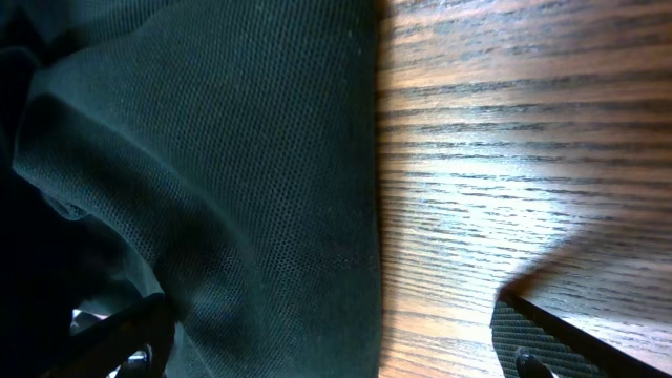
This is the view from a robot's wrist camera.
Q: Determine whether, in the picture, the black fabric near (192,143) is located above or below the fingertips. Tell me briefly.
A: In the picture, the black fabric near (192,143) is above the fingertips.
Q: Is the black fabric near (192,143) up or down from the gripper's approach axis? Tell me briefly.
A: Shift up.
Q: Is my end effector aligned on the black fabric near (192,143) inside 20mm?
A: no
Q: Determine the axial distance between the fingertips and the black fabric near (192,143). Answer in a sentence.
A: The approach-axis offset between the TCP and the black fabric near (192,143) is 0.3in.
